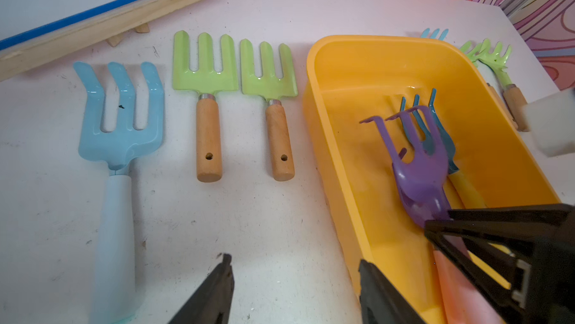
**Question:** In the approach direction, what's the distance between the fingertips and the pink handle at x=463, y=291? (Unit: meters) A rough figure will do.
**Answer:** 0.06 m

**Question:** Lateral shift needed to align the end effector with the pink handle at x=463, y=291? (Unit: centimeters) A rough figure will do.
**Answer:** 16 cm to the right

